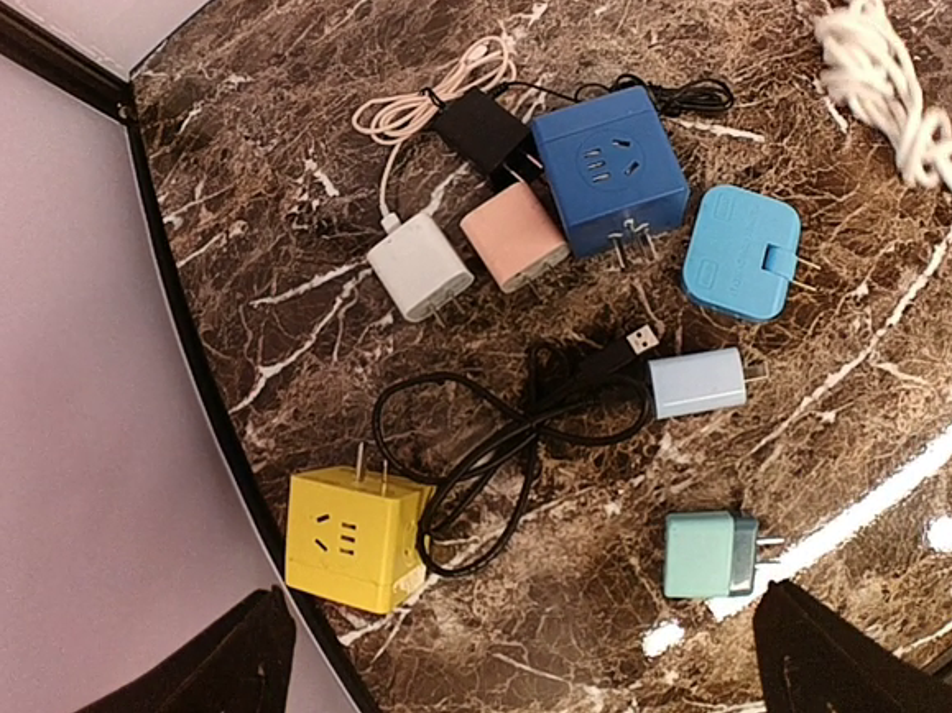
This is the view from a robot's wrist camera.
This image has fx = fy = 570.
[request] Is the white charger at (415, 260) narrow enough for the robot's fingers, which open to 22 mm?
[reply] No
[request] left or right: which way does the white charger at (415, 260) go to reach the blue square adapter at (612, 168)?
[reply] right
